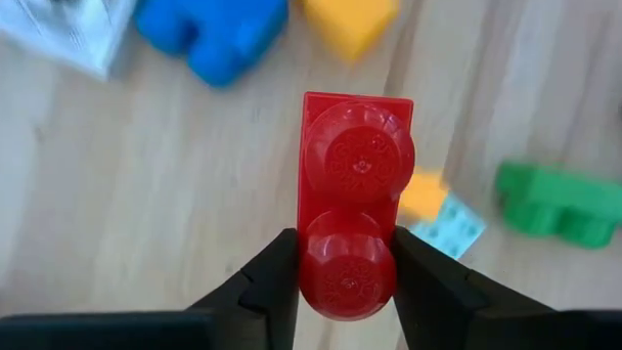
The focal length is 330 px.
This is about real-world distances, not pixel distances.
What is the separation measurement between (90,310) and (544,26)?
0.322m

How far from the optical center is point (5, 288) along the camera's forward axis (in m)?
0.190

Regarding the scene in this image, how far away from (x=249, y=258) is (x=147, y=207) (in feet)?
0.218

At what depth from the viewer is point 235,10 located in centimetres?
16.3

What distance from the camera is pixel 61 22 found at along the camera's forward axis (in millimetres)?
171

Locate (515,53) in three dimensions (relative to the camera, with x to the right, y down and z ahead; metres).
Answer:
(0.124, -0.073, 0.201)

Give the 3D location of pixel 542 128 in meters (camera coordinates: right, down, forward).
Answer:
(0.142, -0.028, 0.202)

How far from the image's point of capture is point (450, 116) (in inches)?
7.86

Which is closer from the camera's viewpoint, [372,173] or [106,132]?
[372,173]

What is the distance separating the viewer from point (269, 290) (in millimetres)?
65

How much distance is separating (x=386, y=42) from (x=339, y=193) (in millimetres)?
148

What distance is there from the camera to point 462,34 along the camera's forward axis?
7.84 inches

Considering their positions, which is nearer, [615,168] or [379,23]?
[379,23]

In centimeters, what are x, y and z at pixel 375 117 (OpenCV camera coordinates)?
(1.6, -1.4, 8.1)

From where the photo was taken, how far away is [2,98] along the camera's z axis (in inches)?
7.41

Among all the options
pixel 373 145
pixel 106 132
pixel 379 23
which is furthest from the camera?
pixel 106 132

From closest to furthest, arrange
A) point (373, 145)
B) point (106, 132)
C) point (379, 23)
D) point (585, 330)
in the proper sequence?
point (585, 330) → point (373, 145) → point (379, 23) → point (106, 132)

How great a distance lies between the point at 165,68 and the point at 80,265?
0.414 feet

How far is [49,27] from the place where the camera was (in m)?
0.171

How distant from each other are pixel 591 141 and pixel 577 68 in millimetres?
46

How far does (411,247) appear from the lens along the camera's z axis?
0.088m

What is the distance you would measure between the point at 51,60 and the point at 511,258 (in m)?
0.297

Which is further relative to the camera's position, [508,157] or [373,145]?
[508,157]
